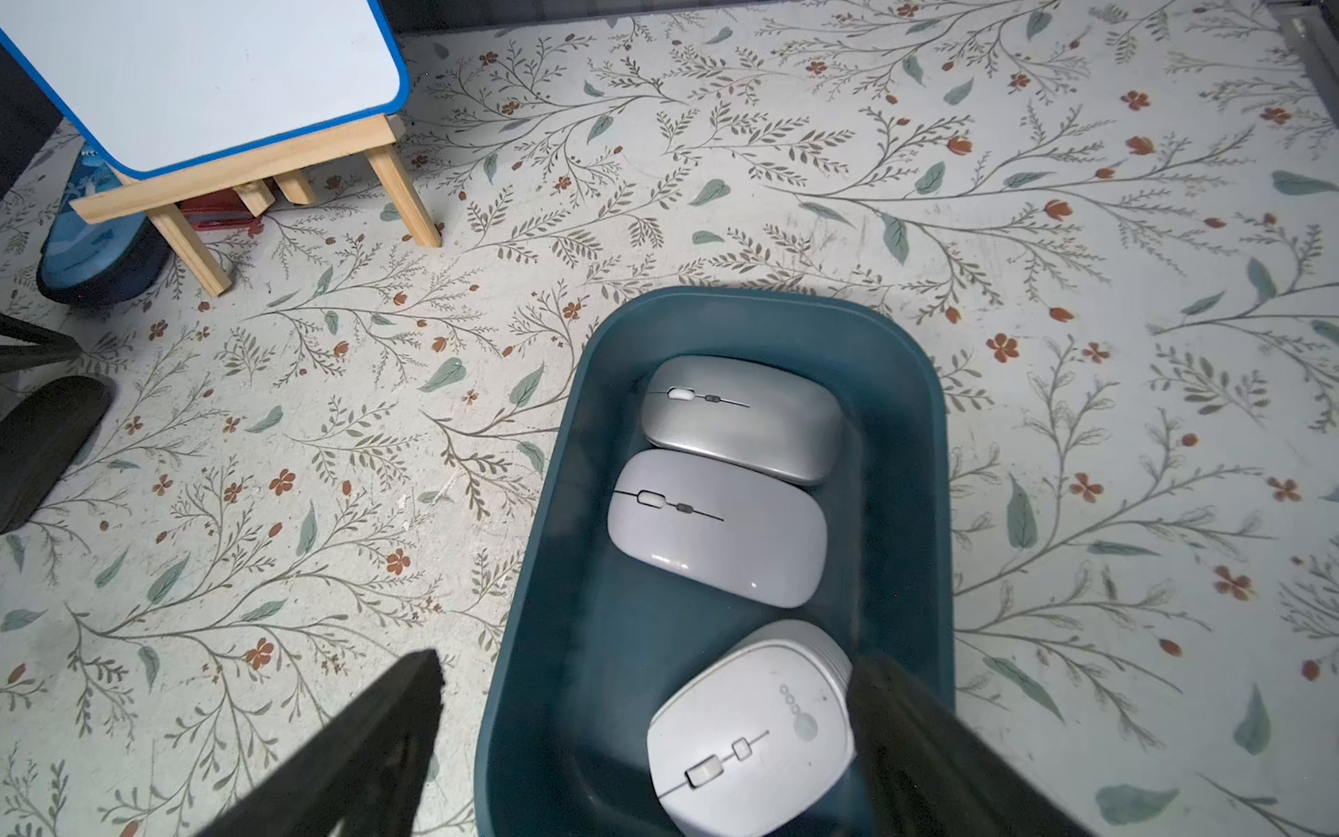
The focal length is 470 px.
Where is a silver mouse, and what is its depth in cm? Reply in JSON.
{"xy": [740, 420], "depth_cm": 24.9}
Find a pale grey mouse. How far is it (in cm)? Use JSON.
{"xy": [718, 530], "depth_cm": 22.9}
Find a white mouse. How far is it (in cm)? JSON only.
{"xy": [754, 723], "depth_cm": 19.1}
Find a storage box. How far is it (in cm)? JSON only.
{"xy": [551, 579], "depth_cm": 21.3}
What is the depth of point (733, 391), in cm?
25.5
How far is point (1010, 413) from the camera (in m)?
0.257
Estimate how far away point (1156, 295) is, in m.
0.269
